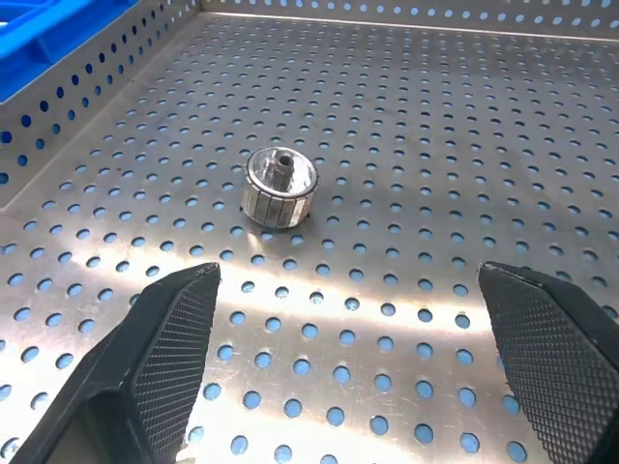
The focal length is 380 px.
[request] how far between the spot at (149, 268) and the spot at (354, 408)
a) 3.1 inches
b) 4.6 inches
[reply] b) 4.6 inches
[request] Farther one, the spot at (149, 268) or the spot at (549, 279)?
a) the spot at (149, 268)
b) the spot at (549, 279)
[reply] a) the spot at (149, 268)
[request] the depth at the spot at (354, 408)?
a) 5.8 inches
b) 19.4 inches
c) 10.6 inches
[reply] a) 5.8 inches
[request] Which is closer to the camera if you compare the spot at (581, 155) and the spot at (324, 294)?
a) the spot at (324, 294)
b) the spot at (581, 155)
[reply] a) the spot at (324, 294)
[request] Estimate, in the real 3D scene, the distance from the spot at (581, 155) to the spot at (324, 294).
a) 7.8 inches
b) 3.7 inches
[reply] a) 7.8 inches
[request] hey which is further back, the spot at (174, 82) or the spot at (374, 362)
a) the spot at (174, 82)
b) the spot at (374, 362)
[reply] a) the spot at (174, 82)
